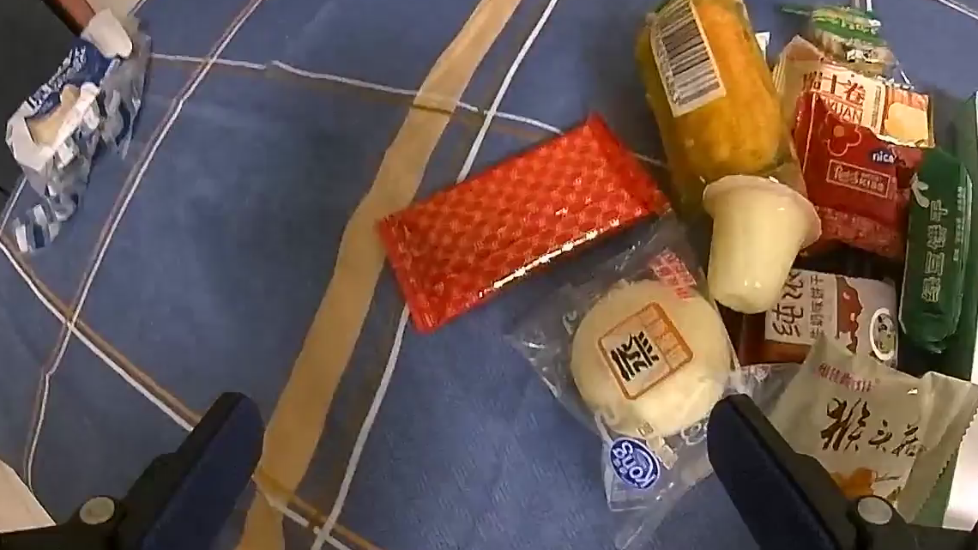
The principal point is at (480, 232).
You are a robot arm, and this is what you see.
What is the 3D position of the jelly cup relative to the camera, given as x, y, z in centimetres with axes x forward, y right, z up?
16.2, 9.6, 0.9
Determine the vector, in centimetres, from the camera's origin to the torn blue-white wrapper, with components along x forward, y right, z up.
28.5, -27.7, 9.7
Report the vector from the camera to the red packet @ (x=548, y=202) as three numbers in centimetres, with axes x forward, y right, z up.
22.9, 2.9, 2.0
